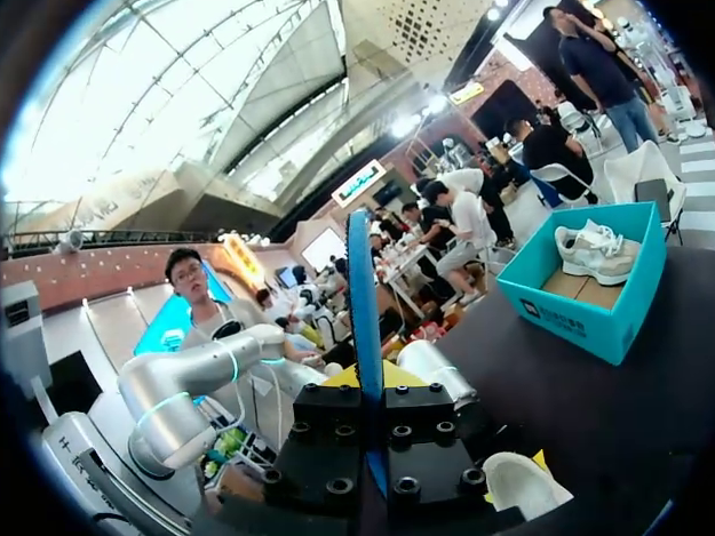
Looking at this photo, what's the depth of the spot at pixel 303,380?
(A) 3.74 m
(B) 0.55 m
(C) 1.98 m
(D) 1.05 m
(B) 0.55 m
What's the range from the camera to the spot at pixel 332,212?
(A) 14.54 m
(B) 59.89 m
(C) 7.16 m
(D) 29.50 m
(C) 7.16 m
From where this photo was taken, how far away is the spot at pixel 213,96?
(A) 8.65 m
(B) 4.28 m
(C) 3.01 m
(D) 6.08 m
(C) 3.01 m
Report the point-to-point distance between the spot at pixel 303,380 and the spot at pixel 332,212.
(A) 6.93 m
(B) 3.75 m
(A) 6.93 m
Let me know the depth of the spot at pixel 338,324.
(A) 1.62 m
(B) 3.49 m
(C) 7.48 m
(B) 3.49 m
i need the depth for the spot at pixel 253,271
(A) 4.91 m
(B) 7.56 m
(A) 4.91 m
